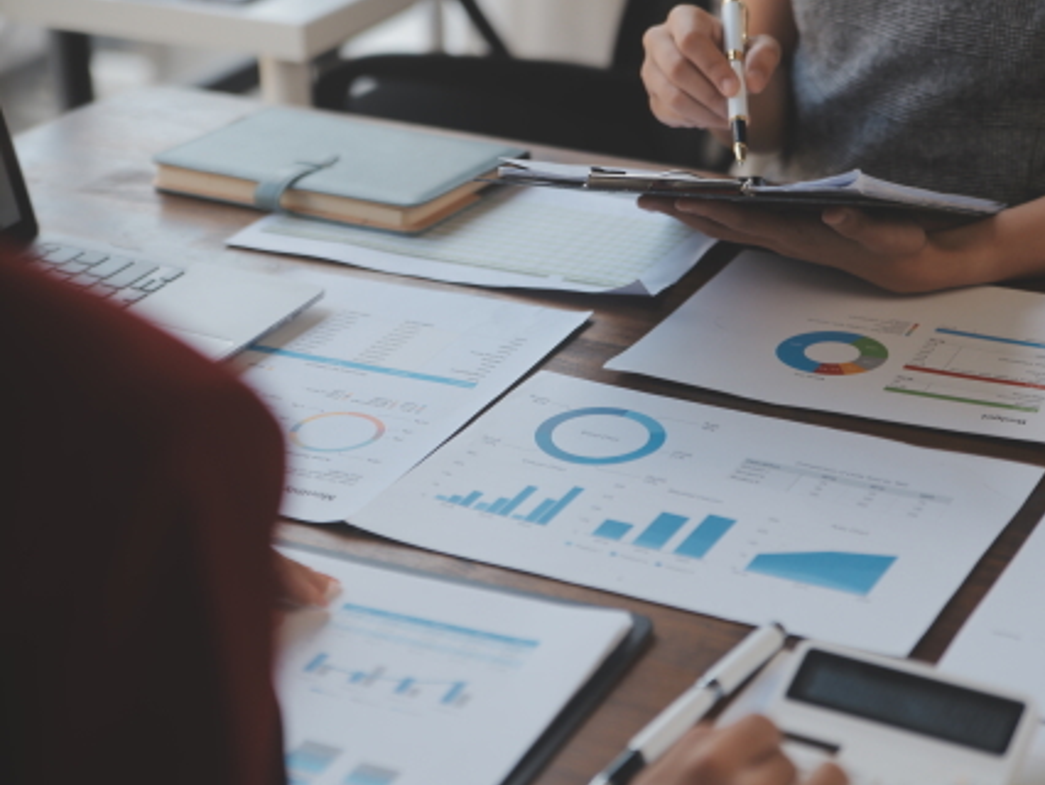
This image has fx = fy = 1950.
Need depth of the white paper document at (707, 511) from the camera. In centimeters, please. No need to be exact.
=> 90 centimeters.
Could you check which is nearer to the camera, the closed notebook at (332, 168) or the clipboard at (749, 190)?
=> The clipboard.
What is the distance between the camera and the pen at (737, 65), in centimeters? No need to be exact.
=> 115 centimeters.
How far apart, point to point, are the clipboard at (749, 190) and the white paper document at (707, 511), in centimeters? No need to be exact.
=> 19 centimeters.
